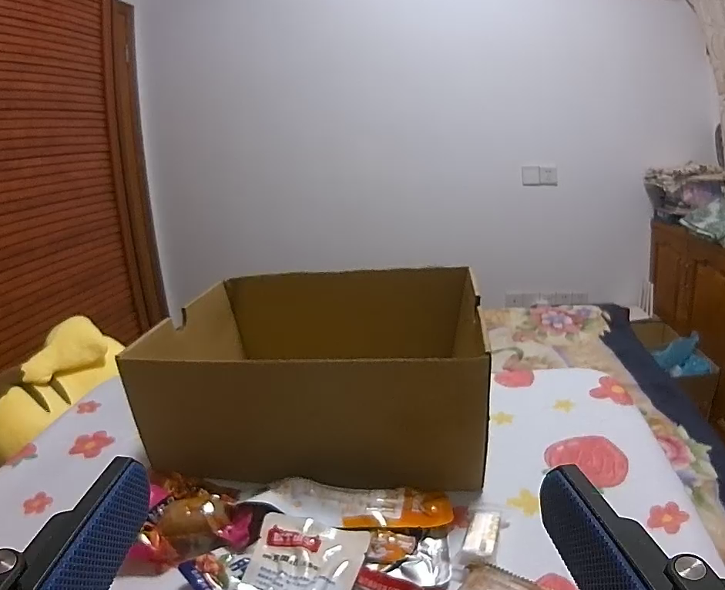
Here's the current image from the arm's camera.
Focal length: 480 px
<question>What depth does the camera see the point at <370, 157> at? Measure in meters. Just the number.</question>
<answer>2.15</answer>
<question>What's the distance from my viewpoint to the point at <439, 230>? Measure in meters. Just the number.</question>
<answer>2.20</answer>
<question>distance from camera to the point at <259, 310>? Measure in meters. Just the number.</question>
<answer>0.58</answer>
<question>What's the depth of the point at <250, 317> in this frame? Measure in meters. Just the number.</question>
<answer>0.59</answer>
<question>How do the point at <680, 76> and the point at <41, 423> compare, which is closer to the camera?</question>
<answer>point at <41, 423></answer>
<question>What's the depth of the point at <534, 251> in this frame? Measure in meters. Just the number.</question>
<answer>2.16</answer>
